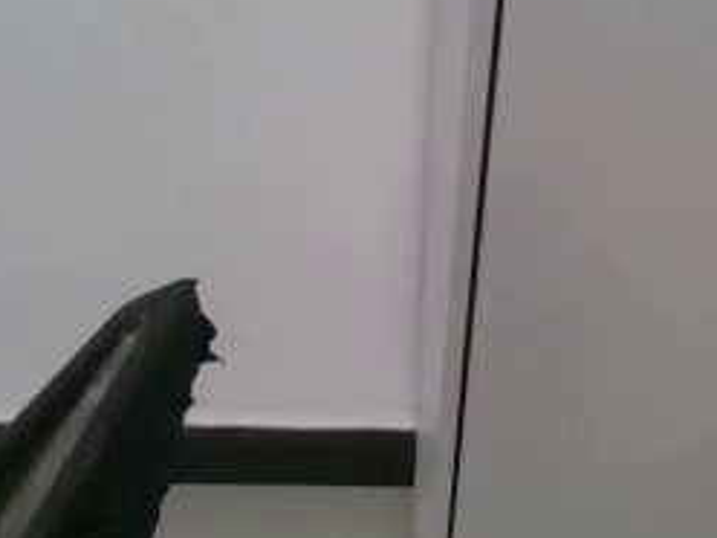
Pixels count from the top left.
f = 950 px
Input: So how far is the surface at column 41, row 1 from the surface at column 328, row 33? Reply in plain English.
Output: Best guess: 157 millimetres.
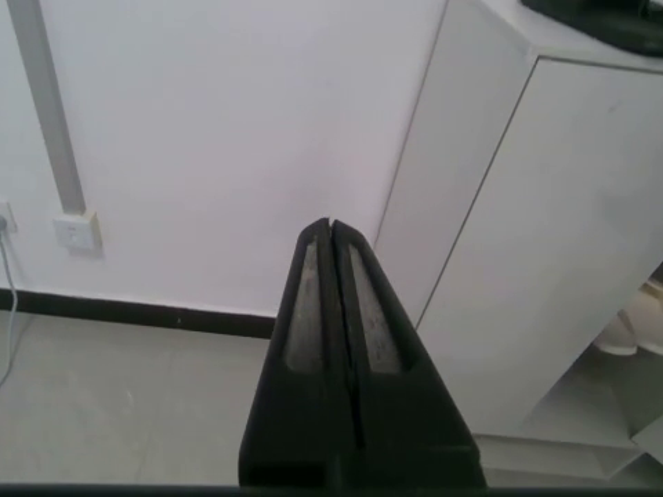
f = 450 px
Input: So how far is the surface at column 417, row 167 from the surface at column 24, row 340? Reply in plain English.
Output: Best guess: 732 millimetres.
